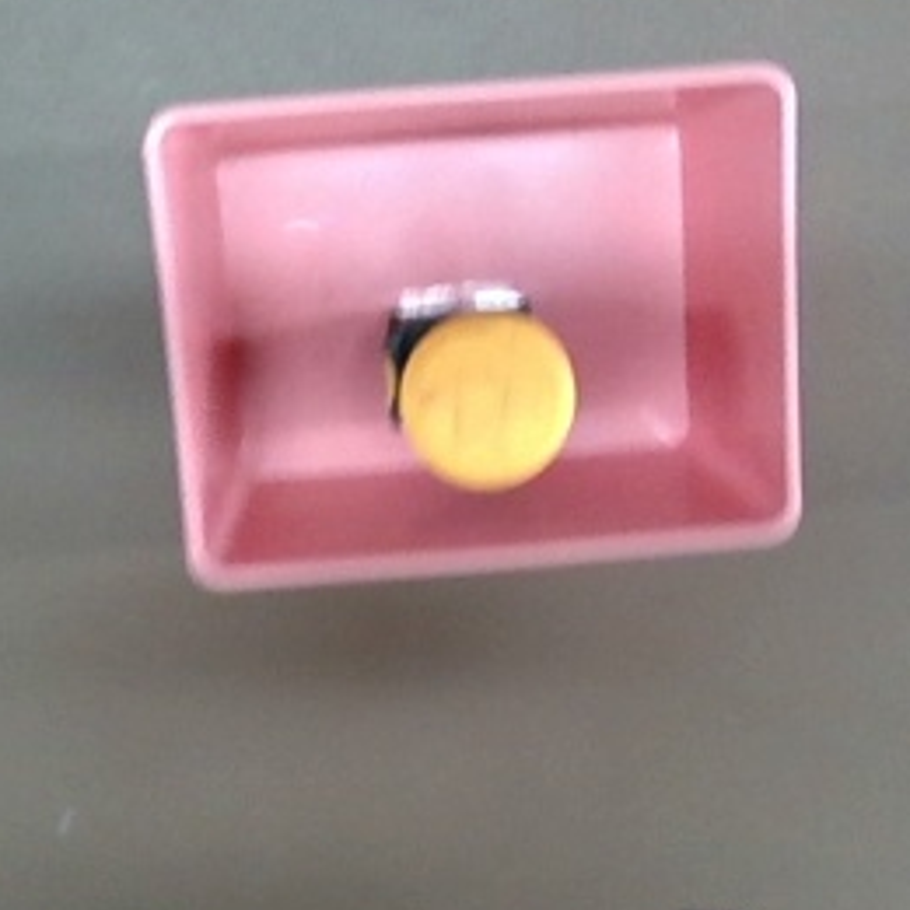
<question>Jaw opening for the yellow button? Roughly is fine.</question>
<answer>Roughly 4 cm.</answer>
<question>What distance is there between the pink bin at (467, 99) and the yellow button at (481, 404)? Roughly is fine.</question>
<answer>Best guess: 7 cm.</answer>
